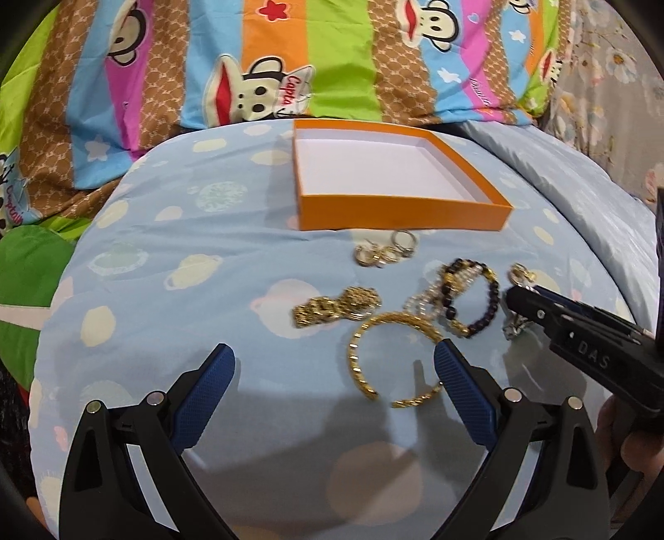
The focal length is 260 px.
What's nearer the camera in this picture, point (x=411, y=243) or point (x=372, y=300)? point (x=372, y=300)
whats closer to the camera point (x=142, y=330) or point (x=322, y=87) point (x=142, y=330)
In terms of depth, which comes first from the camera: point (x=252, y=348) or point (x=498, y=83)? point (x=252, y=348)
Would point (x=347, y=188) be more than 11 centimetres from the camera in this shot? yes
